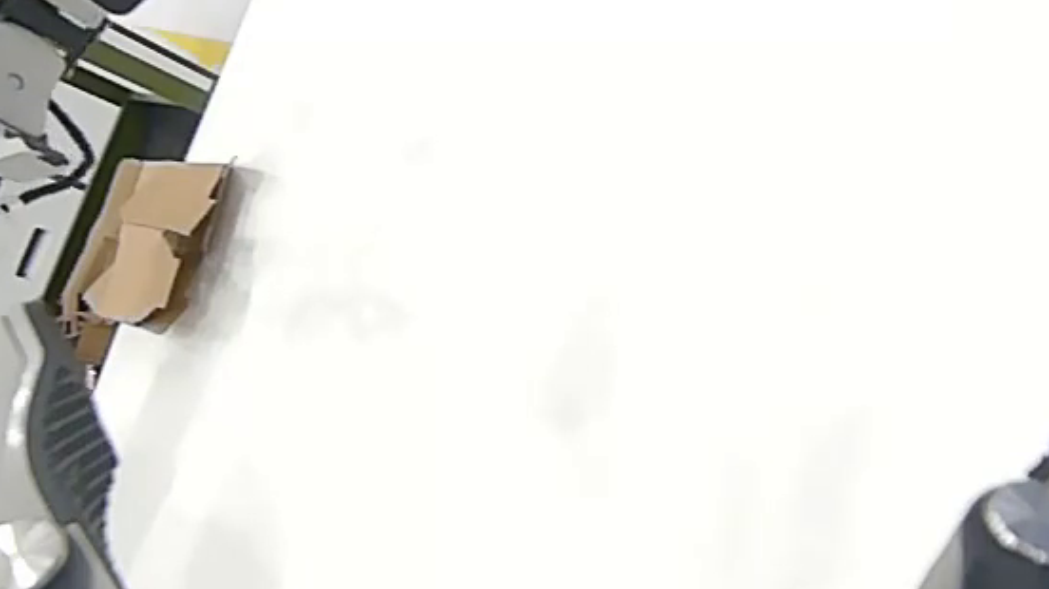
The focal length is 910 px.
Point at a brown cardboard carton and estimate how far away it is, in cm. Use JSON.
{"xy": [143, 246], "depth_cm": 75.1}
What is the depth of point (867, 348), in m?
0.363
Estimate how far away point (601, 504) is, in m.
0.425
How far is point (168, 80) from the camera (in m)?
1.040
